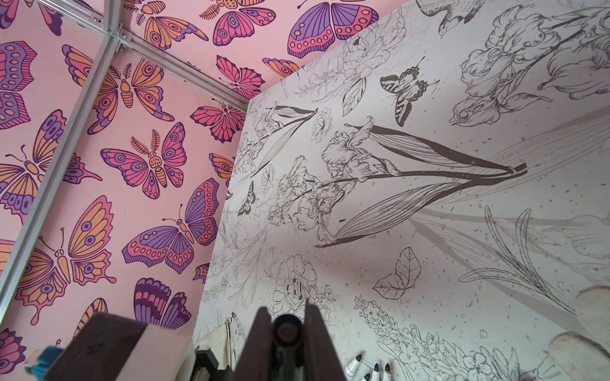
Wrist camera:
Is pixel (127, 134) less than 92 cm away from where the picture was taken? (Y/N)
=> Y
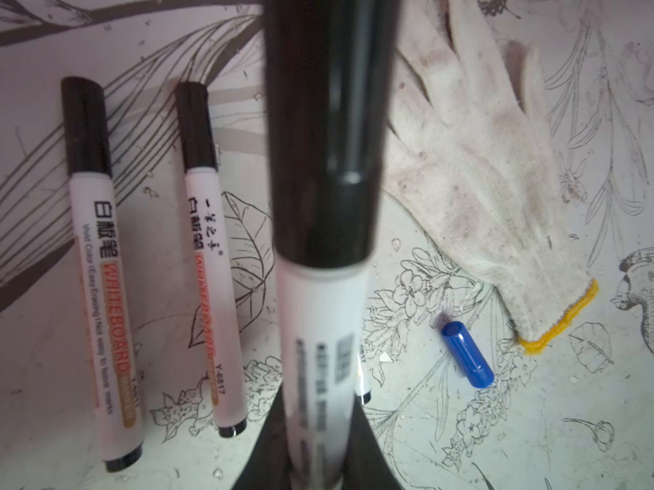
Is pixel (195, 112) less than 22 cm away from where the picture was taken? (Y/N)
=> Y
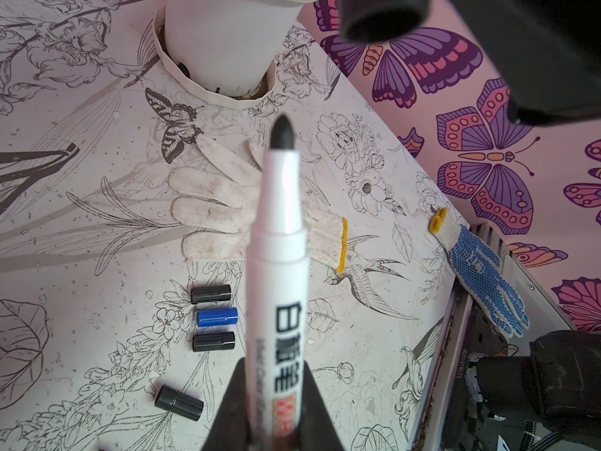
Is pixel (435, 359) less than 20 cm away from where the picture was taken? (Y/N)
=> N
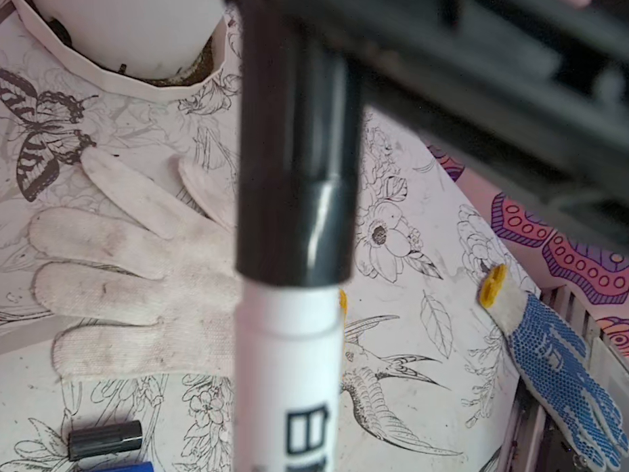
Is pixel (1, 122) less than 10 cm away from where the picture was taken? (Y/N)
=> N
